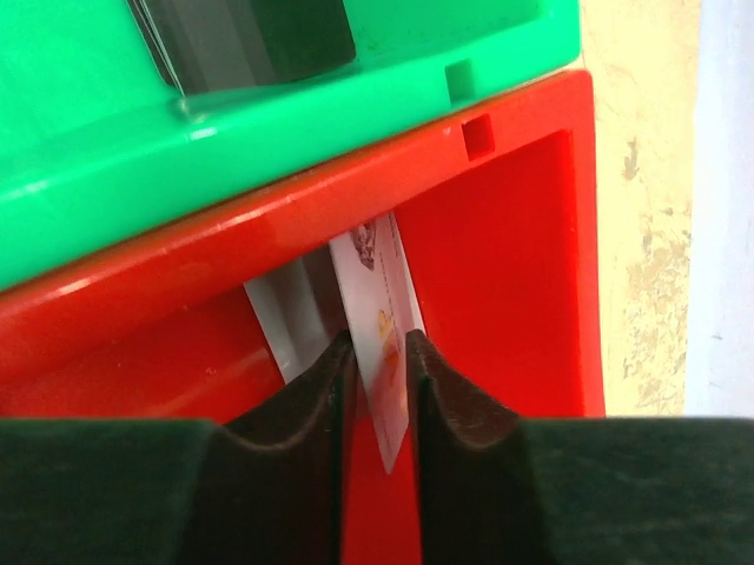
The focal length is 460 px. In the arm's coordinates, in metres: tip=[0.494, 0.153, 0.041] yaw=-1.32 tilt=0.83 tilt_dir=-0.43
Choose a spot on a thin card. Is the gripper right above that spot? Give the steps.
Thin card: at (378, 294)
Where the gripper would land: (381, 337)
Gap right in the image ≈ -0.003 m
Gap up in the image ≈ 0.016 m
Image right, in the arm's axes = (cos(yaw), sin(yaw)) = (cos(-1.32), sin(-1.32)) = (0.248, -0.969)
Image up, in the arm's axes = (-sin(yaw), cos(yaw)) = (0.969, 0.248)
Move = gap right × image right + gap up × image up = -0.003 × (0.248, -0.969) + 0.016 × (0.969, 0.248) = (0.015, 0.007) m
Goal = tip + move = (0.494, 0.153) + (0.015, 0.007) = (0.509, 0.160) m
Length of the move = √(0.015² + 0.007²) = 0.017 m
Lined up (within 0.02 m)? 0.017 < 0.02, so yes
